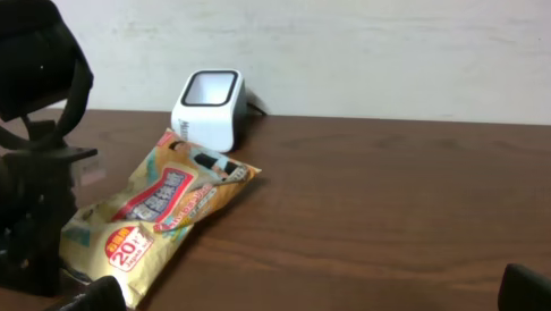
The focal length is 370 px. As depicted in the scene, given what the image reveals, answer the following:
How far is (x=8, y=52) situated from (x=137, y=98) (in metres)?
0.46

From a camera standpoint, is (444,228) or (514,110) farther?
(514,110)

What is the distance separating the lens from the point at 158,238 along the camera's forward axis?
31.7 cm

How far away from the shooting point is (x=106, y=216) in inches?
13.54

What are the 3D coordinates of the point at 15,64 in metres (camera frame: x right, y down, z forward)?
(-0.154, -0.054, 0.232)

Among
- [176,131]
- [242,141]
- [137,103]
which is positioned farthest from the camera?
[137,103]

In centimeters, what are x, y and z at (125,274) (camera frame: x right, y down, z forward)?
(-11.7, 9.3, 29.3)

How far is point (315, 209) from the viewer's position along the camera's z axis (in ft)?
1.29

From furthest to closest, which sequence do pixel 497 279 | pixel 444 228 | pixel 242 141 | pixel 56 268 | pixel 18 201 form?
pixel 242 141, pixel 444 228, pixel 56 268, pixel 497 279, pixel 18 201

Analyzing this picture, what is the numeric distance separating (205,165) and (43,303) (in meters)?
0.18

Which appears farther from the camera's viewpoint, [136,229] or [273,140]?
[273,140]

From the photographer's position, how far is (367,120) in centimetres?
58.2

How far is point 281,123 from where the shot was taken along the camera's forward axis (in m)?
0.60

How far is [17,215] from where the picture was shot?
259mm

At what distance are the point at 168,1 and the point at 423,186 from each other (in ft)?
1.52

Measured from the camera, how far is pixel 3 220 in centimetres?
25.3

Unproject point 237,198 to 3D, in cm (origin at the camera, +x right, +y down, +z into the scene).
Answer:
(-4.3, 4.9, 42.6)

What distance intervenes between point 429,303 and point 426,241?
7.3 cm

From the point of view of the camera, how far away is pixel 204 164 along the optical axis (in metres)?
0.40

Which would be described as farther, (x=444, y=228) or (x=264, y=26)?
(x=264, y=26)

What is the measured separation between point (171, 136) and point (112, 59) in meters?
0.32

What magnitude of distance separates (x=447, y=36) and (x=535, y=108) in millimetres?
173

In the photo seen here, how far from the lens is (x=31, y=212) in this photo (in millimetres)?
263
